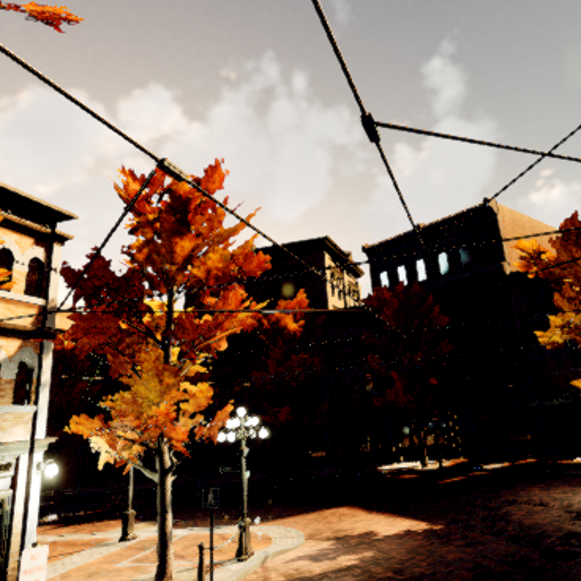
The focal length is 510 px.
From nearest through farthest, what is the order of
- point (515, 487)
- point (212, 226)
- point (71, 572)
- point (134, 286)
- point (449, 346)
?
1. point (134, 286)
2. point (212, 226)
3. point (71, 572)
4. point (515, 487)
5. point (449, 346)

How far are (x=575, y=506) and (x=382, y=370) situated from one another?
14.1 m

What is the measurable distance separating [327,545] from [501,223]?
20895 mm

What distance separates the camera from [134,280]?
13278 mm

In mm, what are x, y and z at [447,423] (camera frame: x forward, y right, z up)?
(30150, 9498, -7818)

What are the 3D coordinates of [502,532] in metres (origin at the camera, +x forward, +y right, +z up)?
(13.68, 5.77, -6.44)

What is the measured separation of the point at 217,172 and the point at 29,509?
9.51 m

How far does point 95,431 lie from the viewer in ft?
41.4

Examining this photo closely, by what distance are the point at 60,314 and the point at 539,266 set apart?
140 ft

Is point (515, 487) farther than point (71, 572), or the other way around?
point (515, 487)

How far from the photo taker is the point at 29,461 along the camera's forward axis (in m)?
14.2

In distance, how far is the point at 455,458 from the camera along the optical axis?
96.5ft

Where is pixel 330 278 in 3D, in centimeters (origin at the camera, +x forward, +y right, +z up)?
(3758, 315, 106)

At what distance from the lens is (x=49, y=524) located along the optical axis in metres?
24.2

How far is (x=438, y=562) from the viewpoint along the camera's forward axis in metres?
11.9

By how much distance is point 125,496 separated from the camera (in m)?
31.2

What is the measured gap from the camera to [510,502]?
56.6 feet

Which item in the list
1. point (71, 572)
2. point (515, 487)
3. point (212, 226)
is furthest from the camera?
point (515, 487)

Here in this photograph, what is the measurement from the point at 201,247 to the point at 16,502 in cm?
760

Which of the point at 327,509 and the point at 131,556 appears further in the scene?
the point at 327,509

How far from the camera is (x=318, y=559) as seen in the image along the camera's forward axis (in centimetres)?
1349

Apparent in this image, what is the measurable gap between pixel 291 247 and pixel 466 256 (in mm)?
12513

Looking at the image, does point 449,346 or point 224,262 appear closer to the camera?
point 224,262
